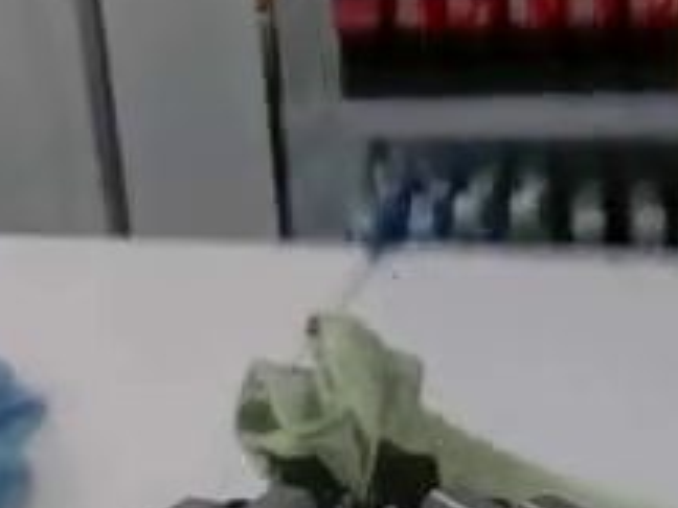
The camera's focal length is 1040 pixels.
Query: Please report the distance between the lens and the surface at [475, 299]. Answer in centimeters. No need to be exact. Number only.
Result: 55
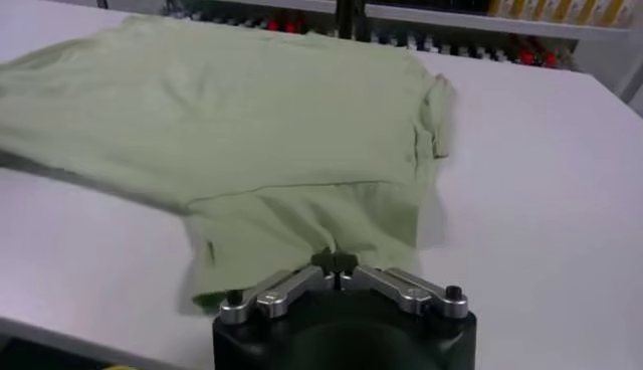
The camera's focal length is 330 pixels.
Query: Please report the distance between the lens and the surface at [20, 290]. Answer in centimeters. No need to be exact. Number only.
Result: 25
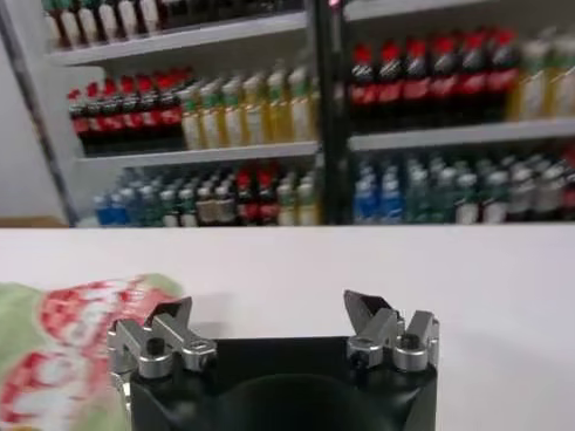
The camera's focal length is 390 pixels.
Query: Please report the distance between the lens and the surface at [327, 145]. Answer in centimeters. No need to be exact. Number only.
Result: 111
